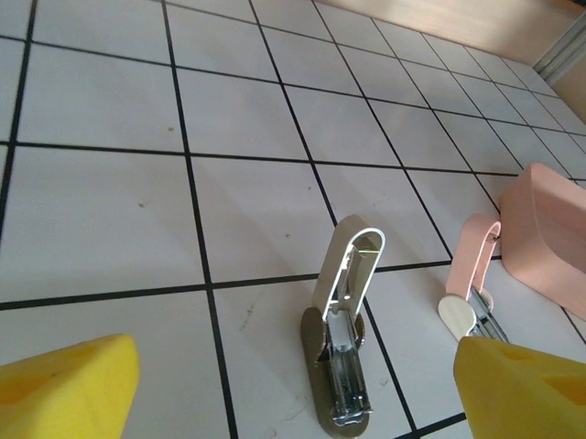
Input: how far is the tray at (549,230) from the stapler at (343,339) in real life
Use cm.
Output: Somewhere around 30.7 centimeters.
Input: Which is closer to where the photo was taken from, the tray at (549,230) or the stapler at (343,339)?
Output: The stapler, it seems.
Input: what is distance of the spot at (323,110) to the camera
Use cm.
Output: Roughly 34.8 centimeters.
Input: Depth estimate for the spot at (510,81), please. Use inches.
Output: The spot at (510,81) sits about 23.8 inches away.
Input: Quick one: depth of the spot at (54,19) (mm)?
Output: Depth: 280 millimeters.
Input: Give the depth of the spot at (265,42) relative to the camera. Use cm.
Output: Depth: 37.9 centimeters.
